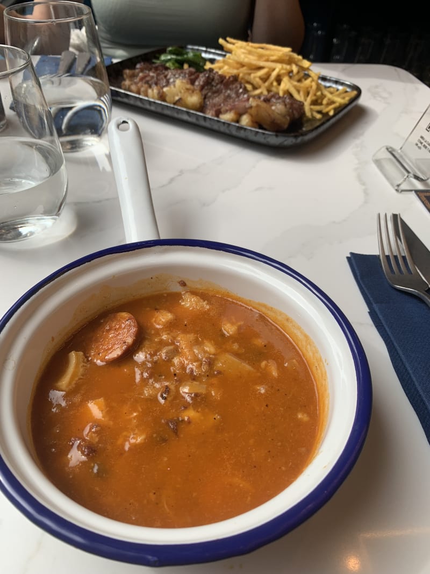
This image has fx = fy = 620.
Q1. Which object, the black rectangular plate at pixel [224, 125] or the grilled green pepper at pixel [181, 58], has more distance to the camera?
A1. grilled green pepper

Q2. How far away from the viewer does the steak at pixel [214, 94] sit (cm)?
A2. 72

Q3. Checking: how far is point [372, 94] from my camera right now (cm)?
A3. 81

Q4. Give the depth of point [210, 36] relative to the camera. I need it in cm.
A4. 98

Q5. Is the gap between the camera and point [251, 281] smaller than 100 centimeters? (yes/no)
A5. Yes

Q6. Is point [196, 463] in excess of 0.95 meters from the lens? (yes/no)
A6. No

